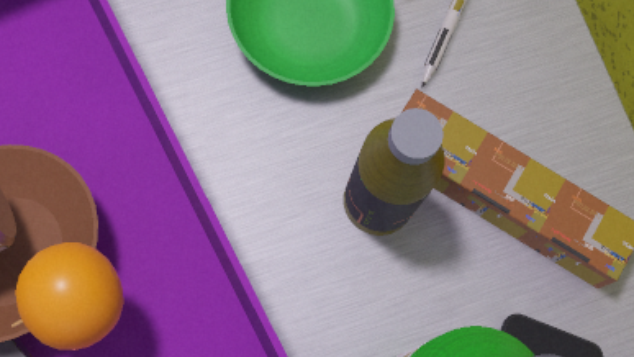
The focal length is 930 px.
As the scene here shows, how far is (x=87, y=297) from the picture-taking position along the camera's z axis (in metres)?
0.537

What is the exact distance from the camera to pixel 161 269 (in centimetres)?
65.8

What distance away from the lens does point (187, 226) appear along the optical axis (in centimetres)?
66.8

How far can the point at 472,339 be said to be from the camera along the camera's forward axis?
1.505ft
